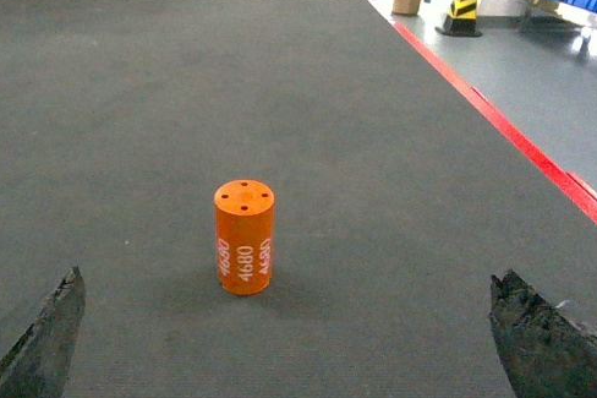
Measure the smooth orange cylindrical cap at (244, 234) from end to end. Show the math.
Physical size ≈ 8.7 cm
Endpoints: (244, 180), (244, 294)
Size in pixels = 294 - 180 = 114 px
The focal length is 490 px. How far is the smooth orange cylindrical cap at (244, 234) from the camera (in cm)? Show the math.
Distance from the camera = focal length * physical size / size in pixels = 490 * 8.7 / 114 = 37.4 cm
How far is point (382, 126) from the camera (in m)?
0.65
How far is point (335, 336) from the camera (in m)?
0.34
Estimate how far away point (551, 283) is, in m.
0.39
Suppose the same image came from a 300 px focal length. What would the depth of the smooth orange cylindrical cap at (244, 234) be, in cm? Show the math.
Distance from the camera = focal length * physical size / size in pixels = 300 * 8.7 / 114 = 22.9 cm
